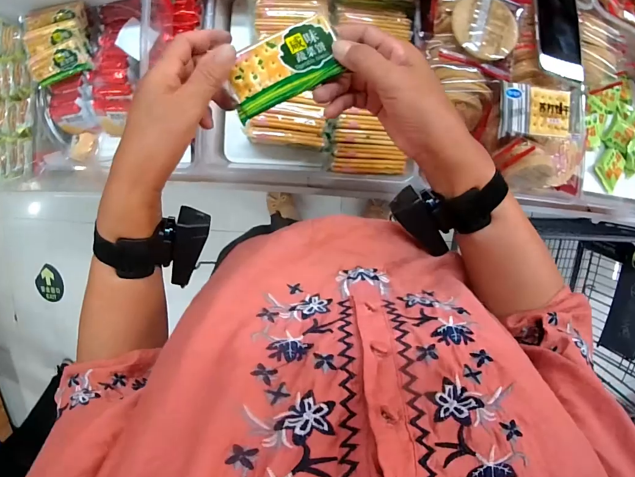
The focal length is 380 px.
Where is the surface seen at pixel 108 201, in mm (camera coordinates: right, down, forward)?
(-160, -28, 257)

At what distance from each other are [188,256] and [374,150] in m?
0.28

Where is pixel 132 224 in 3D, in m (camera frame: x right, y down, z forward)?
(-0.142, -0.010, 0.266)

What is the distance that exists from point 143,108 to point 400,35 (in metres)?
0.39

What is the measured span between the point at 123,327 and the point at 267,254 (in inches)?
5.62

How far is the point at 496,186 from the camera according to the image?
0.29 metres

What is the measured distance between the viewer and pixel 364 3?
0.44 metres

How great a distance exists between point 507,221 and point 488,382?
15.5cm

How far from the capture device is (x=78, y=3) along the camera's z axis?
1.220ft

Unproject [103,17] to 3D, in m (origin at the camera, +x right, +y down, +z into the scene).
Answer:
(-0.317, -0.342, 0.434)

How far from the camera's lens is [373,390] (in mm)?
188

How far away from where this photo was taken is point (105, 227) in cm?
26.1

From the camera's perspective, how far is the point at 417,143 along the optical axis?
29.5 cm

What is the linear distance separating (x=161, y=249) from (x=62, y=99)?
394 mm

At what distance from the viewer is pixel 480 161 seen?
285mm

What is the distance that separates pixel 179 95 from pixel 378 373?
0.758 feet

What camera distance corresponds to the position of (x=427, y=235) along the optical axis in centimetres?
34.3

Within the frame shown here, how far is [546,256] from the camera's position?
11.82 inches
